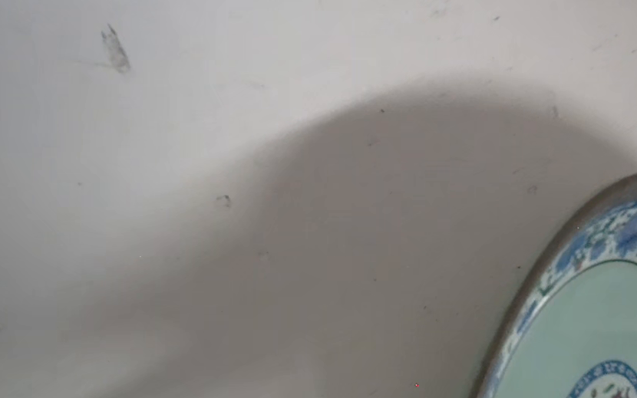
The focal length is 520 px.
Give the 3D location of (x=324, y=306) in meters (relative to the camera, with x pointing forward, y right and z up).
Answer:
(0.132, 0.002, -0.026)

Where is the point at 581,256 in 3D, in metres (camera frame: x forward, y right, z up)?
(0.116, 0.064, -0.013)

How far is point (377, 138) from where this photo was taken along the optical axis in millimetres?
133

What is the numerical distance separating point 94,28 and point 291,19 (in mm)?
42

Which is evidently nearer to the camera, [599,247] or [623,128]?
[599,247]

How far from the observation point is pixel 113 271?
127 millimetres

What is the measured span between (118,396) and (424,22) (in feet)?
0.368

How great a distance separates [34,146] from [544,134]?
123mm

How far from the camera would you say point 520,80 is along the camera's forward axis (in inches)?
5.44

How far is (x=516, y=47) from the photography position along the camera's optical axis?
138 mm

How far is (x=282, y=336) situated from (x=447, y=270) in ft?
0.151

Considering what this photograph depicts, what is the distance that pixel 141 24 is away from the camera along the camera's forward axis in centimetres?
12.8

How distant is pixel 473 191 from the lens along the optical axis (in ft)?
0.447

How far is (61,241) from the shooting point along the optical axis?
0.126m

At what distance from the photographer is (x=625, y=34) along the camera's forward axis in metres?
0.142

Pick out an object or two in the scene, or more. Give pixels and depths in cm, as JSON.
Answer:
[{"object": "bench", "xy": [8, 292], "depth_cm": 12.5}]
